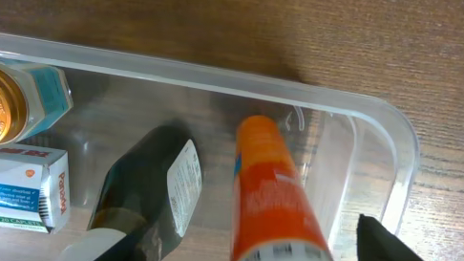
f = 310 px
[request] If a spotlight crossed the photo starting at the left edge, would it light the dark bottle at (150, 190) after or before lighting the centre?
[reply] before
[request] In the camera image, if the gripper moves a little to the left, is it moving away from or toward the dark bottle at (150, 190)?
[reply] toward
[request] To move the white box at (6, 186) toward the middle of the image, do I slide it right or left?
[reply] right
